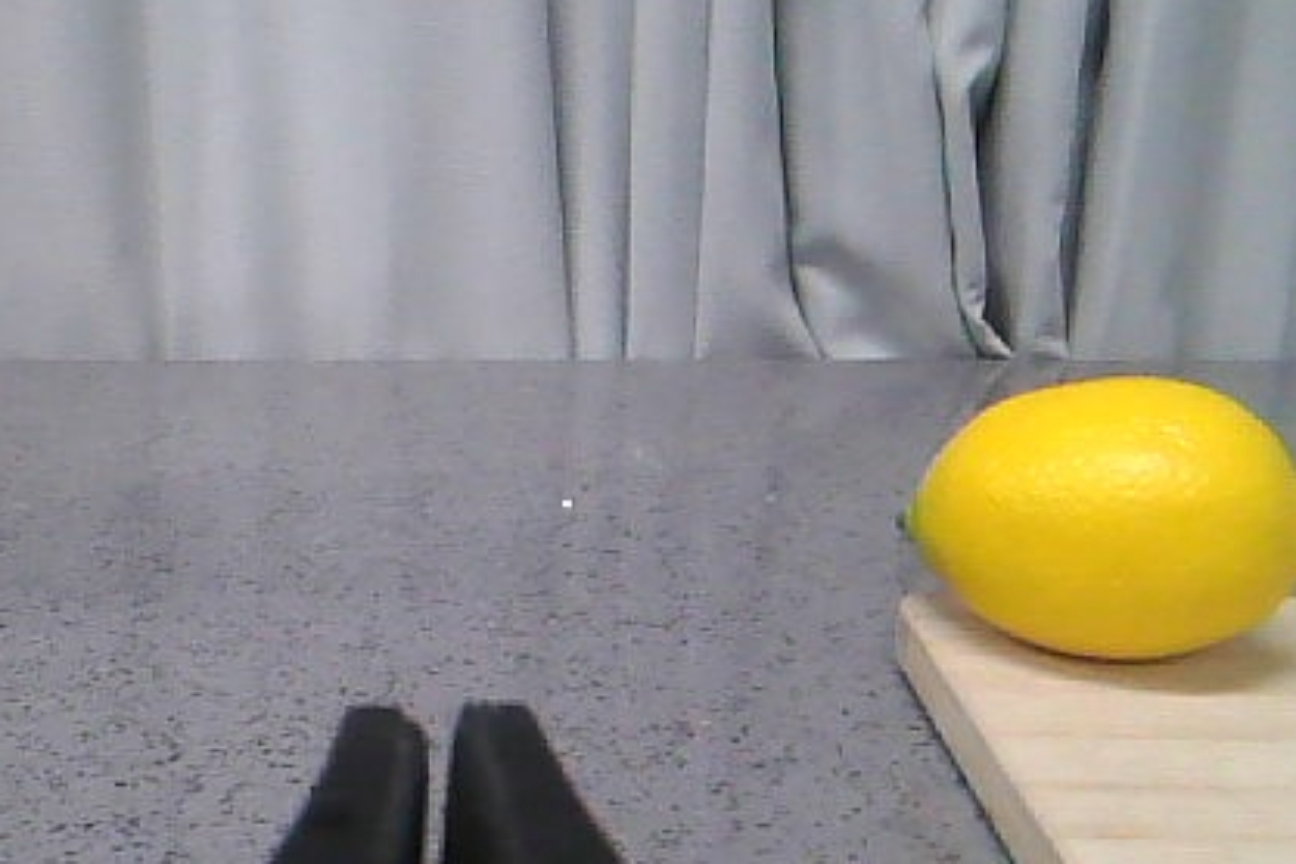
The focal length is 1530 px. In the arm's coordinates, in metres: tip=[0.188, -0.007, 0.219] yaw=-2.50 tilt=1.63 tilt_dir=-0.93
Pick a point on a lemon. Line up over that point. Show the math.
Lemon: at (1126, 517)
Spot straight below the gripper: below the image
Error right in the image ≈ 0.153 m
Error up in the image ≈ 0.209 m
Image right, in the arm's axes = (cos(yaw), sin(yaw)) = (cos(-2.50), sin(-2.50)) = (-0.801, -0.598)
Image up, in the arm's axes = (-sin(yaw), cos(yaw)) = (0.598, -0.801)
Move = error right · image right + error up · image up = 0.153 · (-0.801, -0.598) + 0.209 · (0.598, -0.801) = (0.002, -0.259) m
Goal = tip + move = (0.188, -0.007) + (0.002, -0.259) = (0.190, -0.266) m
Distance to move = √(0.002² + (-0.259)²) = 0.259 m
Lined up already (within 0.02 m)? 0.259 ≥ 0.02, so no
